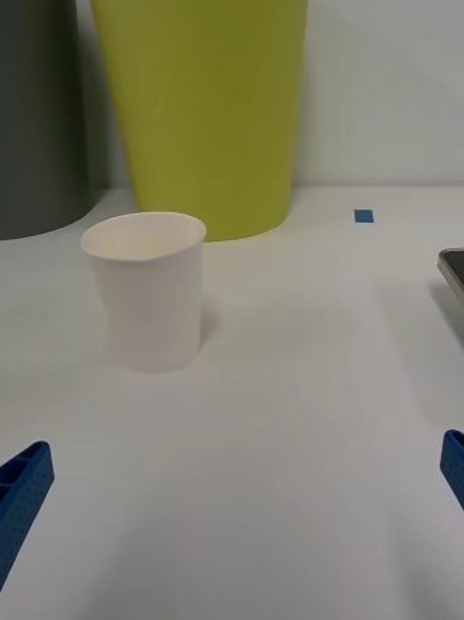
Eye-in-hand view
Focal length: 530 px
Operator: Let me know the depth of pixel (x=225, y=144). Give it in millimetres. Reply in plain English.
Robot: In this image, the depth of pixel (x=225, y=144) is roughly 456 millimetres.
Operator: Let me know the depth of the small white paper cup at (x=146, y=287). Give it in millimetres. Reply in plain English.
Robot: In this image, the depth of the small white paper cup at (x=146, y=287) is roughly 287 millimetres.
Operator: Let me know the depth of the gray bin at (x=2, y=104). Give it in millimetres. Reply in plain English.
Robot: In this image, the depth of the gray bin at (x=2, y=104) is roughly 464 millimetres.
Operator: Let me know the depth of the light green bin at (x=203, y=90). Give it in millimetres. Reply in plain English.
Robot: In this image, the depth of the light green bin at (x=203, y=90) is roughly 427 millimetres.
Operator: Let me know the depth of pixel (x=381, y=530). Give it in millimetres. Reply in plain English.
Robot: In this image, the depth of pixel (x=381, y=530) is roughly 222 millimetres.
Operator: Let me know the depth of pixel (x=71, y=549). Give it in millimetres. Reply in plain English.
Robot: In this image, the depth of pixel (x=71, y=549) is roughly 223 millimetres.
